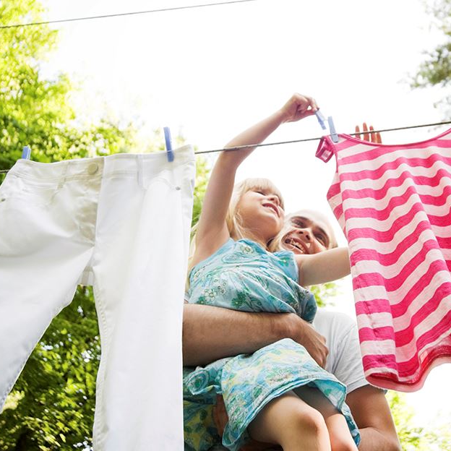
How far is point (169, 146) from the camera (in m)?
1.990
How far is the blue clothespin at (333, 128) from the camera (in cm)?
220.1
